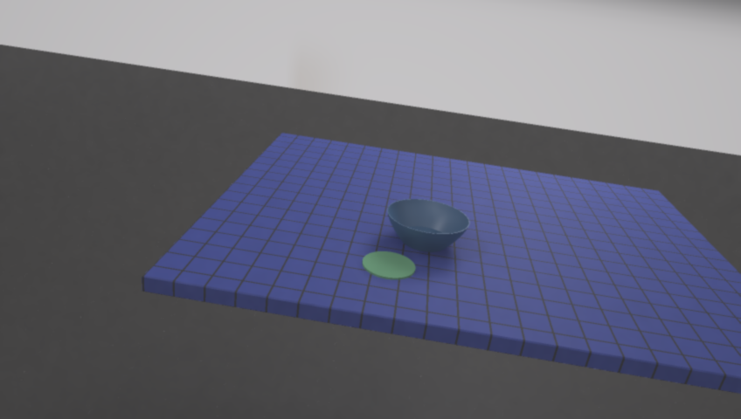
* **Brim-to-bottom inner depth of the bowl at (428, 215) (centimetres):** 4.9 cm
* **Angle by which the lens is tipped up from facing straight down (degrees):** 67 deg
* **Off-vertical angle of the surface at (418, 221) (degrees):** 38 deg
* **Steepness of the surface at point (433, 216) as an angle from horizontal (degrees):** 57 deg
